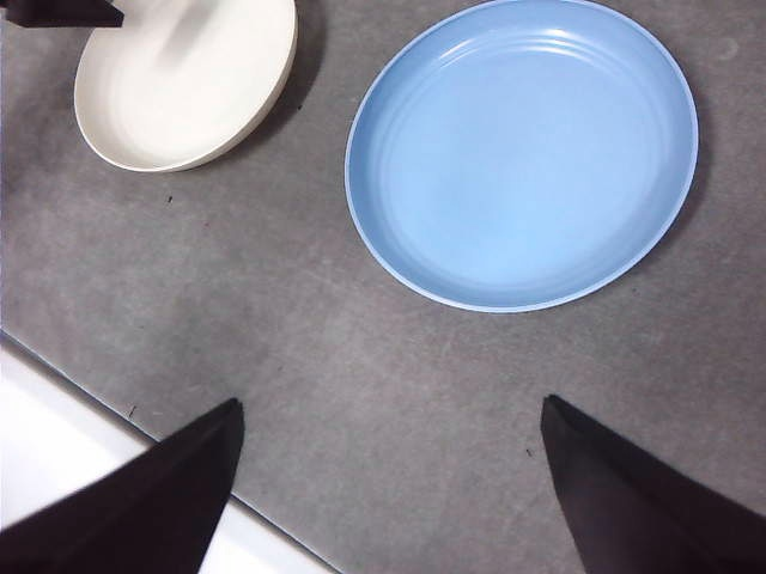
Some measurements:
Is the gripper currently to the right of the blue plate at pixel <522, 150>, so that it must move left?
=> no
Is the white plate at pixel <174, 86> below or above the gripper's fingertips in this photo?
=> above
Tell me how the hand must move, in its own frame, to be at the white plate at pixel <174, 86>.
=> left by 17.5 cm, up by 6.4 cm and forward by 35.9 cm
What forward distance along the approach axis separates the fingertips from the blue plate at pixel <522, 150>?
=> 23.7 cm
